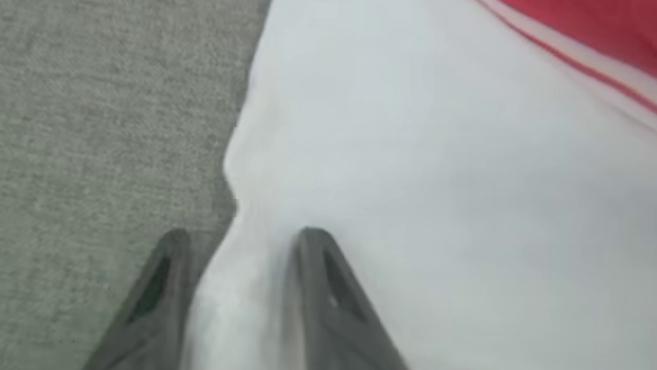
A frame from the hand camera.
camera to the surface at column 428, row 143 distance pls
Use mm. No need to be exact. -> 133 mm
The surface at column 54, row 341 — depth, in mm? No need to be exact. -> 84 mm
Distance between the surface at column 585, row 305 and the surface at column 379, row 367 please
Use mm. No need to be exact. -> 67 mm
Is the surface at column 37, row 83 less than 63 mm from the camera? -> No
